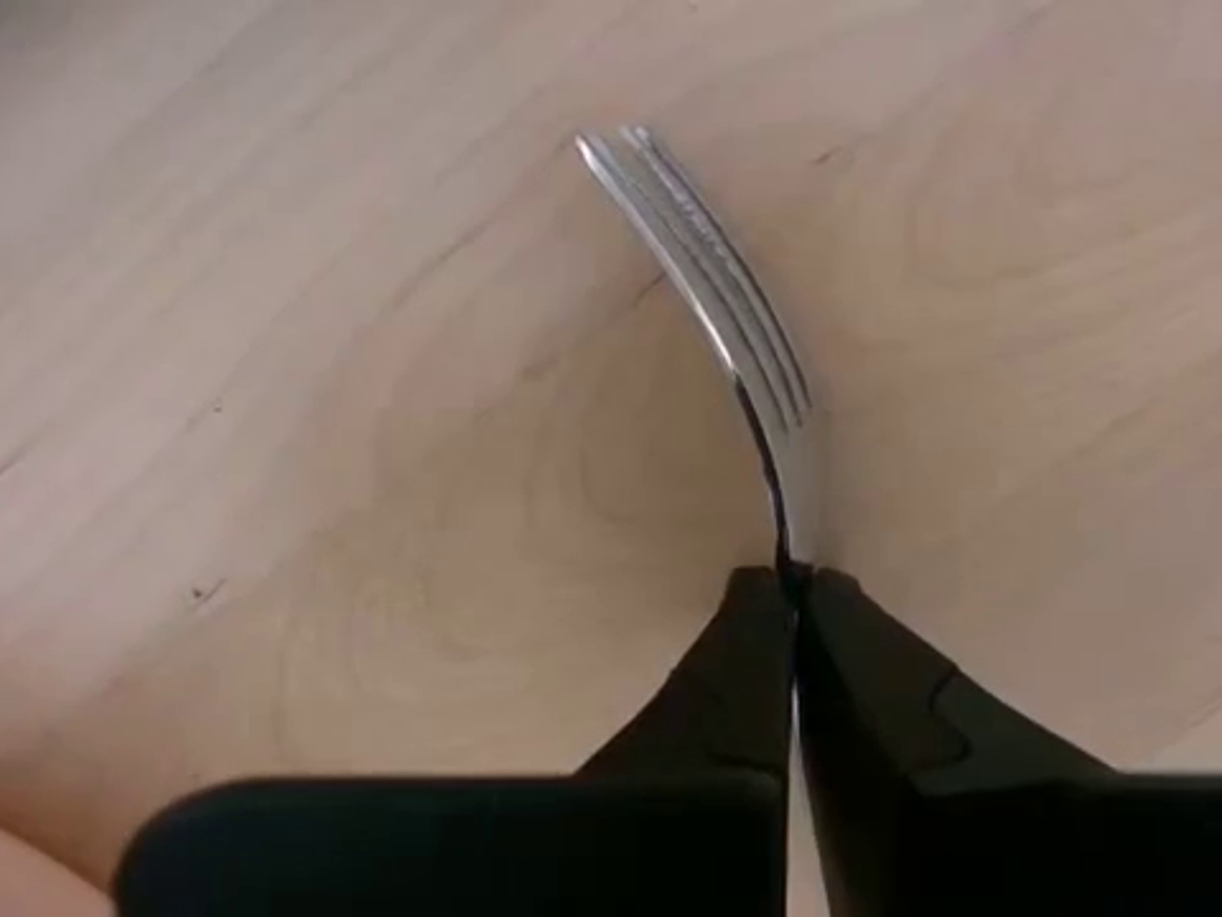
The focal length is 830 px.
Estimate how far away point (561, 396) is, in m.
0.078
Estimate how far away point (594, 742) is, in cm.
9.0
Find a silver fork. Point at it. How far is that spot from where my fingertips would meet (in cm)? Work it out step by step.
Where the fingertips would meet: at (800, 611), depth: about 11.0 cm
Silver fork: at (647, 182), depth: about 7.2 cm
Forward = object depth - fingertip depth = 7.2 - 11.0 = -3.8 cm
Right of the fingertips: about -1.7 cm
Down from the fingertips: about -4.4 cm
Straight-line distance = sqrt(forward^2 + right^2 + down^2) = sqrt((-3.8)^2 + (-1.7)^2 + (-4.4)^2) = 6.1 cm
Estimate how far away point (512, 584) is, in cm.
8.4
